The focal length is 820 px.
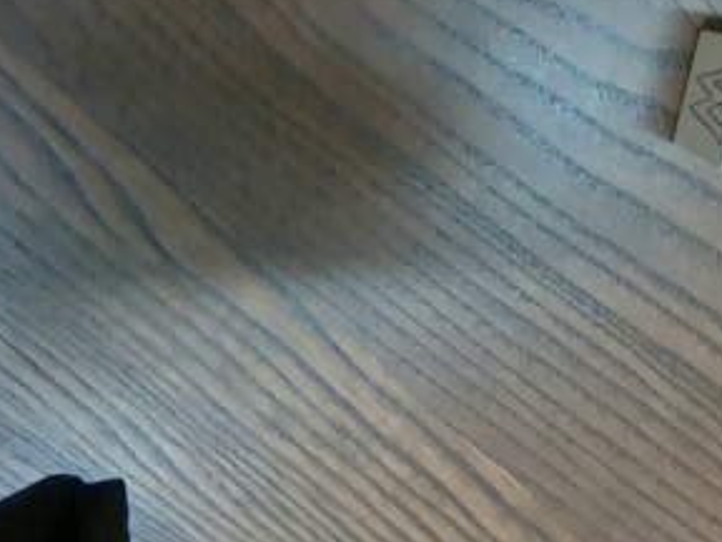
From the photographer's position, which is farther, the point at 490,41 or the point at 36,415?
the point at 36,415

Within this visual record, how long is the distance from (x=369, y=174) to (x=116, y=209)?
0.060 meters

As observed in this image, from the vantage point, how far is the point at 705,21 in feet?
0.642

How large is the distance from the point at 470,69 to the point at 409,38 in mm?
16

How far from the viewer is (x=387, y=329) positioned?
0.220 meters

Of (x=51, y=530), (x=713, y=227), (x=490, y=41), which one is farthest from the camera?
(x=713, y=227)

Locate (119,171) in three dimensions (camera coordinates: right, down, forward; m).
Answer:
(-0.055, -0.023, 0.201)

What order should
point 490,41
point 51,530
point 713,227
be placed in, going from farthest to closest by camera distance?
point 713,227 → point 490,41 → point 51,530

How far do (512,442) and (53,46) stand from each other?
0.511ft

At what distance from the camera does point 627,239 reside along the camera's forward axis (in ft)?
0.708

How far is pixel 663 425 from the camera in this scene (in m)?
0.238

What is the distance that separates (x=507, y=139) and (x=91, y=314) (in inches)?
4.38

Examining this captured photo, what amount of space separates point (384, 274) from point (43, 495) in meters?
0.130

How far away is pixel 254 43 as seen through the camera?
19.3cm

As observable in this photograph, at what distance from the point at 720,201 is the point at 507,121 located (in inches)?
2.61

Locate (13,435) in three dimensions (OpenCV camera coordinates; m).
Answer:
(-0.085, 0.041, 0.223)

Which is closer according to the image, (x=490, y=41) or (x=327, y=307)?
(x=490, y=41)

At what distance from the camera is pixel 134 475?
0.230m

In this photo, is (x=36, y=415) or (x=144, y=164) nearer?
(x=144, y=164)

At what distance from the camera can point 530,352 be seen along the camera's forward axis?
226 mm

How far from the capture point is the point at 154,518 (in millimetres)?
235

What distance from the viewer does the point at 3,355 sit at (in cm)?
21.5

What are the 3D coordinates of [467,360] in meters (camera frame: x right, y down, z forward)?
(0.030, 0.024, 0.225)
